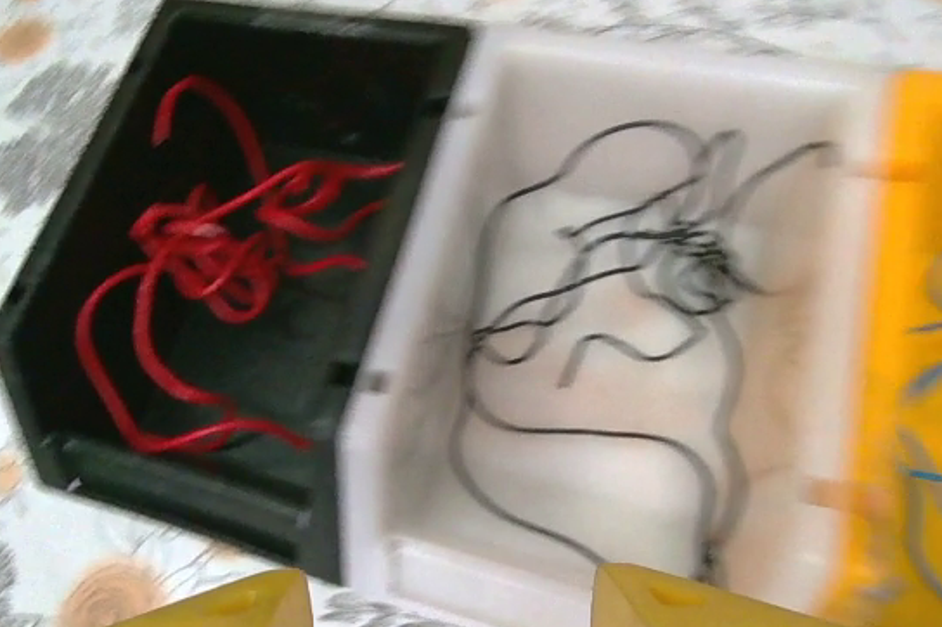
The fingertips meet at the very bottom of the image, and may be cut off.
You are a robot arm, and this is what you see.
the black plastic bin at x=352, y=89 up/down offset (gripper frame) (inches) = 2.0 up
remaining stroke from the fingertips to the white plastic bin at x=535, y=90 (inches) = 6.4
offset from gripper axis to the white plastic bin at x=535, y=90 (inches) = 1.2 to the right, 2.1 up
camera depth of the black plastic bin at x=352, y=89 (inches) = 9.9
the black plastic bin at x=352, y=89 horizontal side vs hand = left
